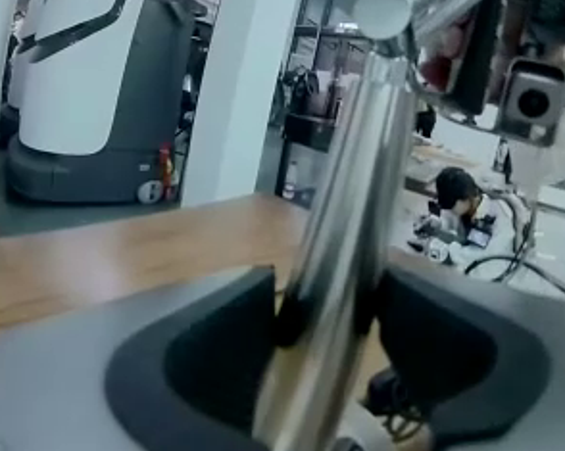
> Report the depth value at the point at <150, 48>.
about 1.000 meters
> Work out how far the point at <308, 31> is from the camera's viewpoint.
about 5.552 meters
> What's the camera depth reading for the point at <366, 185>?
about 0.078 meters
